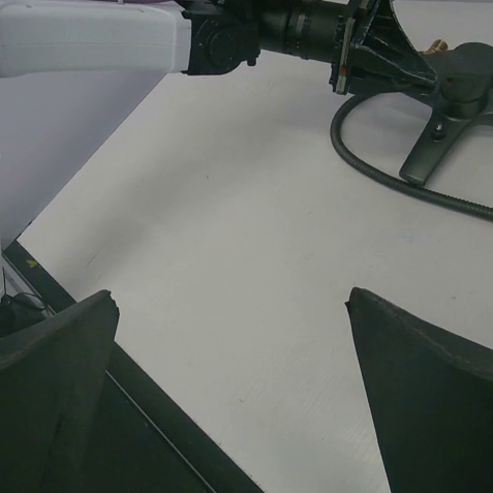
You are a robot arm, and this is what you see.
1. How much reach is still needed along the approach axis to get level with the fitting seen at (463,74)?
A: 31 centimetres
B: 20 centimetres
A: 31 centimetres
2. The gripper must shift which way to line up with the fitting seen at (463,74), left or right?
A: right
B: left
A: right
